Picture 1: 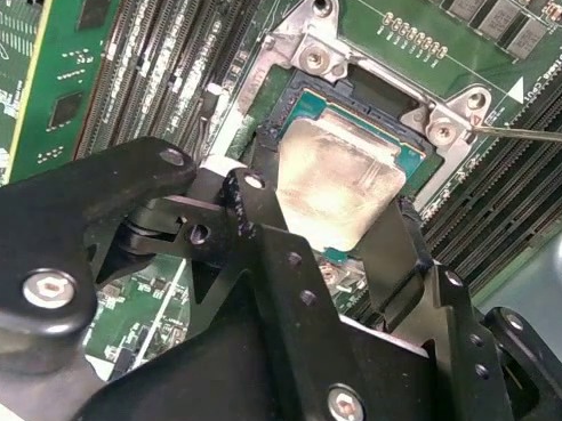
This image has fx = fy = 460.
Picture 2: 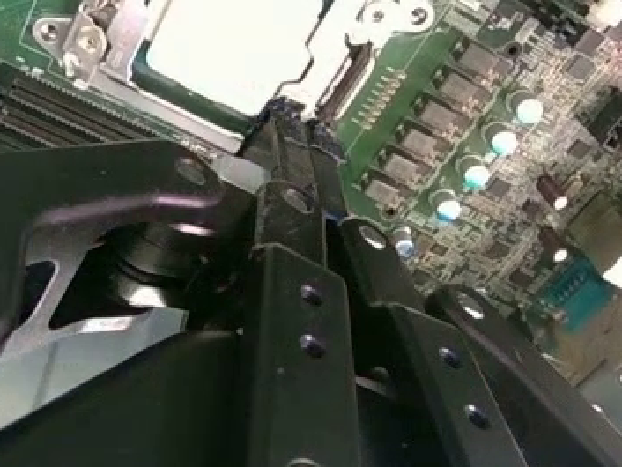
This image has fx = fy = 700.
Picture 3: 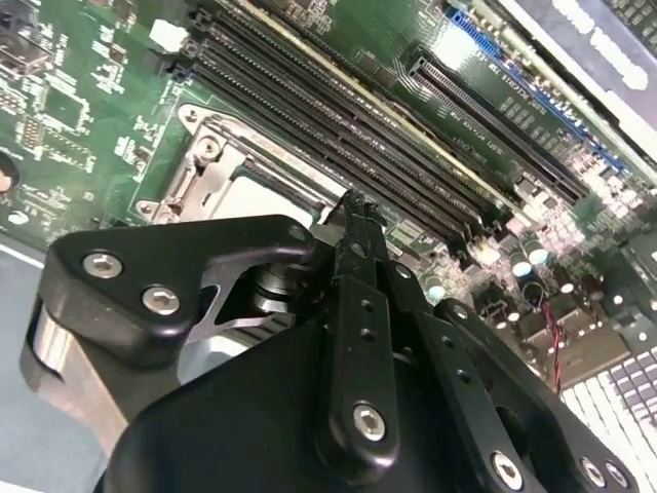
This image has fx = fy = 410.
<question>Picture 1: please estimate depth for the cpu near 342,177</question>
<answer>~5.7in</answer>
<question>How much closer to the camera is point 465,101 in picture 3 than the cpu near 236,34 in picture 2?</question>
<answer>2.1in</answer>
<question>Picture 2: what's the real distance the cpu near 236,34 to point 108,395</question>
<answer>~5.7in</answer>
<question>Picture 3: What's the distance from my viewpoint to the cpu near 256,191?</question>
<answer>~6.8in</answer>
